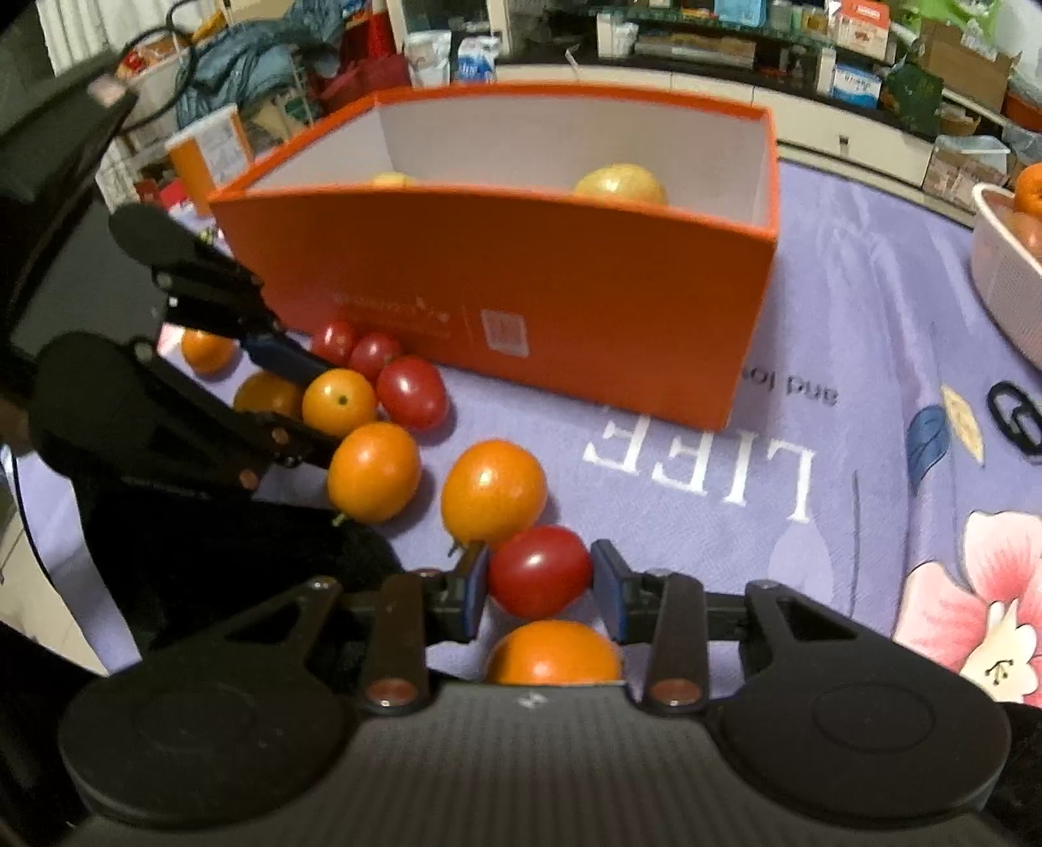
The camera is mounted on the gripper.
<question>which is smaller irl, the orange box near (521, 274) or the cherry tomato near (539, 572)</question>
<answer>The cherry tomato</answer>
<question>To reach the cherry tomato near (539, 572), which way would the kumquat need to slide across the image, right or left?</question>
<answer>Right</answer>
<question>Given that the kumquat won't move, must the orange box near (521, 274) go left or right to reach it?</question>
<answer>Left</answer>
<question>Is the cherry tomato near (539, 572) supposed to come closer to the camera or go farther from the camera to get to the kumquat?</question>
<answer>Farther</answer>
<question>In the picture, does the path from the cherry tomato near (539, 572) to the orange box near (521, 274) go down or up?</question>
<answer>Up</answer>
